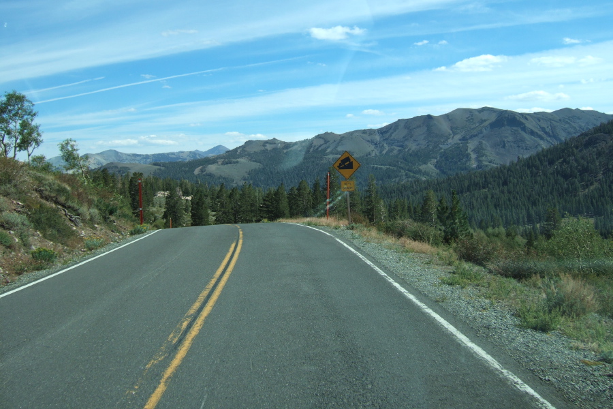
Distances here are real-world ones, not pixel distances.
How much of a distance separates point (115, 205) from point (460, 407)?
2200 centimetres

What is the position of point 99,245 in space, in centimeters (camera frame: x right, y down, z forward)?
(-773, 154, 1456)

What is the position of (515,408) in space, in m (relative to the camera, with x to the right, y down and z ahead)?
(1.81, 1.77, 3.39)

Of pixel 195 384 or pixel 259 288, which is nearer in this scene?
pixel 195 384

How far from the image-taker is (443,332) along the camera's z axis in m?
5.20

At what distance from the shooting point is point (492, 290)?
766cm

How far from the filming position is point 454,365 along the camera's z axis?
13.8ft

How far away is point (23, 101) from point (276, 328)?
53654mm

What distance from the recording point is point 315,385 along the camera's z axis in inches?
149

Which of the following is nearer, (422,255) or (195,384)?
(195,384)

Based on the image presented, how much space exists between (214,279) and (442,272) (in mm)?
5413

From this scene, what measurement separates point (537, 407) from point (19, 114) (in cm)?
5722

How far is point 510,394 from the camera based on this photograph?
143 inches

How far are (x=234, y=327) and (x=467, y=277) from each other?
18.8 ft

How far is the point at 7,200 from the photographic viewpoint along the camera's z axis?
1355 cm

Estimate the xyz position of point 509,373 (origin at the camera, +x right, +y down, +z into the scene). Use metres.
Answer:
(2.10, 1.75, 4.04)

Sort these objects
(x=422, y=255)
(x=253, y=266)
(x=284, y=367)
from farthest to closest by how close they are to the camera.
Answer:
(x=422, y=255) → (x=253, y=266) → (x=284, y=367)

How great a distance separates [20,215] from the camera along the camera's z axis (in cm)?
1283

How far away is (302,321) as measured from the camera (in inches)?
221

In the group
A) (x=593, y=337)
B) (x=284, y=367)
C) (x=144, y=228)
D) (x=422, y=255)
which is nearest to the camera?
(x=284, y=367)

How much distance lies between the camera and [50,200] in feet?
54.2

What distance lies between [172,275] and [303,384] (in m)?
5.83

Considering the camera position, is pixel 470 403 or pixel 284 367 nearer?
pixel 470 403
